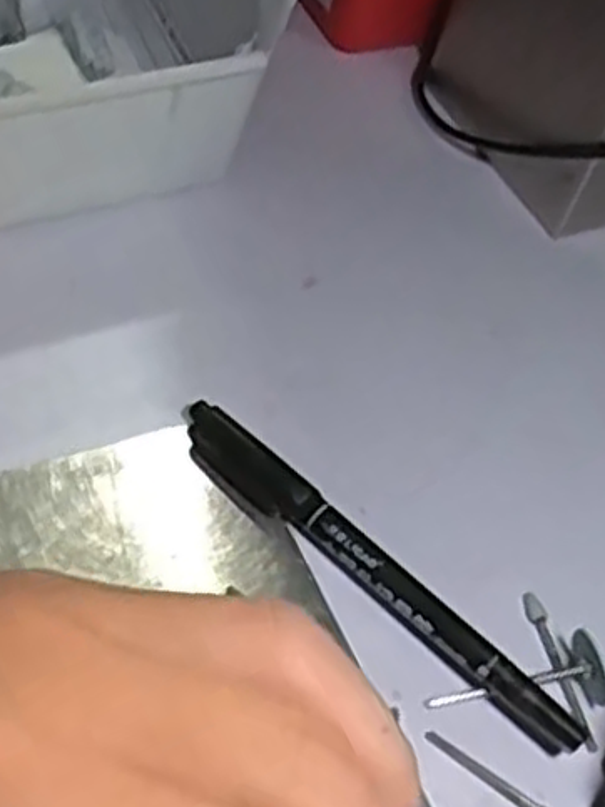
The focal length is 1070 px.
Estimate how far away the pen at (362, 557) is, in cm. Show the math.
Edges: (187, 419), (578, 748)
Real size across the view ≈ 14.2 cm
Size in pixels = √((578 − 187)² + (748 − 419)²) = 511 px
Depth = focal length × real size / size in pixels = 1070 × 14.2 / 511 = 29.7 cm
